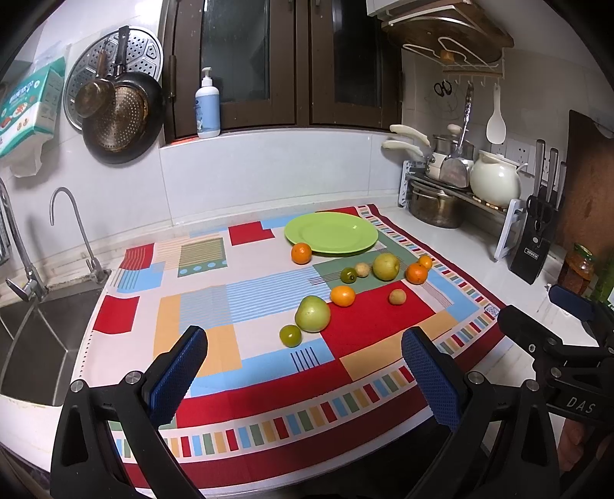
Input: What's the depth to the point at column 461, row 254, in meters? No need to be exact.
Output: 0.50
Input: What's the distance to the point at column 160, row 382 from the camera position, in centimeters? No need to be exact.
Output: 6
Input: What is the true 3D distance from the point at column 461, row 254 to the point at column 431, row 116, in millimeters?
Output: 495
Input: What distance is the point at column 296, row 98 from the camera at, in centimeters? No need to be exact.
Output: 55
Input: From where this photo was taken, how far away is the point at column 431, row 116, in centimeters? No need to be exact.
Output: 61
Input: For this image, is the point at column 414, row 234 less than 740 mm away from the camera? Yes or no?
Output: yes
